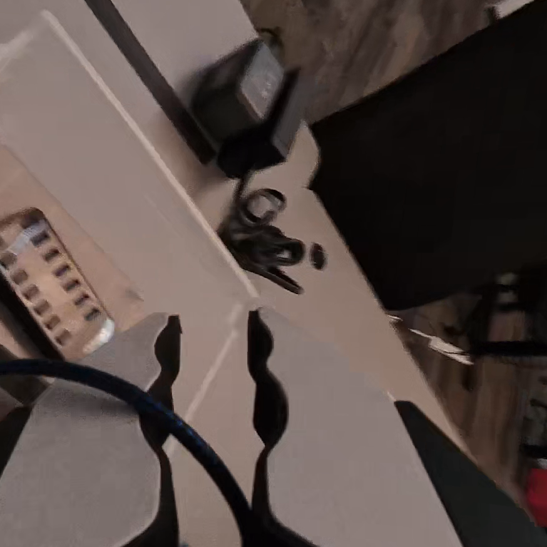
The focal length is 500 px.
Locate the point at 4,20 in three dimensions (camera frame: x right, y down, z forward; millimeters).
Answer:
(-186, -169, 356)

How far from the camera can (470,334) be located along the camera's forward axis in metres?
3.032

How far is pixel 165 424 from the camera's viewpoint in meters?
0.092

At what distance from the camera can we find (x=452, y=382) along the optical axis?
9.422 feet

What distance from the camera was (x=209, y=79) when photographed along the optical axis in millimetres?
496

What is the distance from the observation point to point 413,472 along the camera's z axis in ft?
0.261

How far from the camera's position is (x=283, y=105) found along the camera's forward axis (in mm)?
490

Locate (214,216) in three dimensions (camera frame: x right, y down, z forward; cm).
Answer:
(-6.1, -5.1, 50.0)

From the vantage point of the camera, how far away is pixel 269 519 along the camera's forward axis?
68 mm

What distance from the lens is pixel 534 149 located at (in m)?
0.788

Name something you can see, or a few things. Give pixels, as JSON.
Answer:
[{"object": "dark blue cable", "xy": [49, 368]}]
